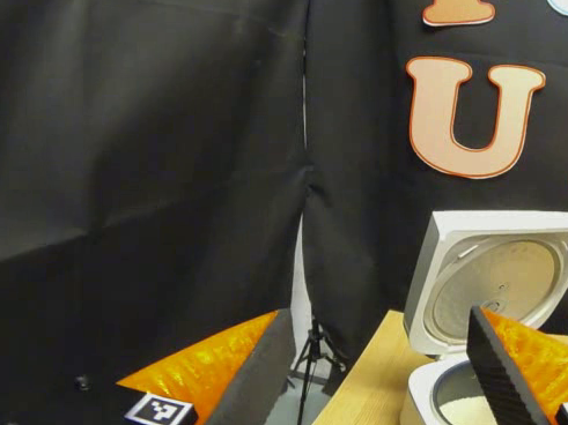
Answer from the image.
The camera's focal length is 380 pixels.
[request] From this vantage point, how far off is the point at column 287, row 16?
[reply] 80.4 centimetres
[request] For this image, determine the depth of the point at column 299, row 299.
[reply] 115.4 centimetres
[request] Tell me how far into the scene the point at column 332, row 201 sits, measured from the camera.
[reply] 98.5 centimetres
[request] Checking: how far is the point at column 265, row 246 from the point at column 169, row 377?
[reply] 80.6 centimetres
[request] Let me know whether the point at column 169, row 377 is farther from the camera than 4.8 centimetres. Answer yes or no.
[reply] yes
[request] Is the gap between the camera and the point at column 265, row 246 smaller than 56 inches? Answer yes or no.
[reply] yes
